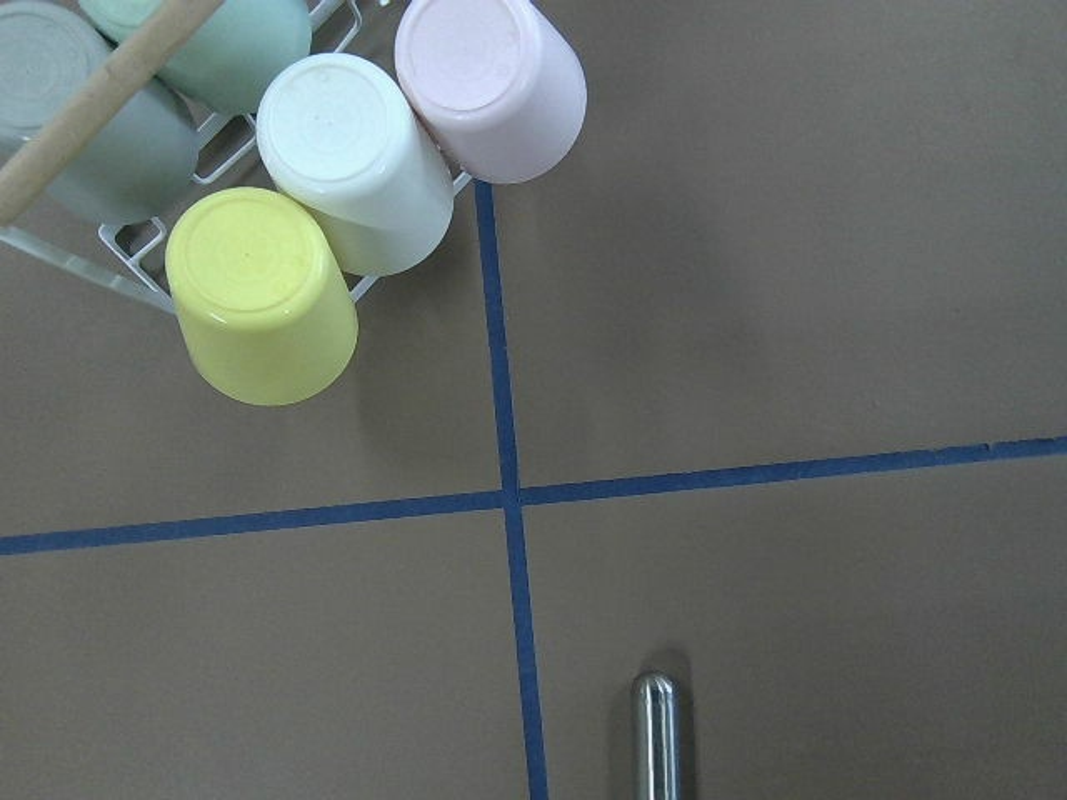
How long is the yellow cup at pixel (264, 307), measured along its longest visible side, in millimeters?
93 millimeters
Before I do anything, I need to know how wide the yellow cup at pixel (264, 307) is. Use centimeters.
6.2 centimeters
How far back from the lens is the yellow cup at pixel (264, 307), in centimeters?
28.1 centimeters
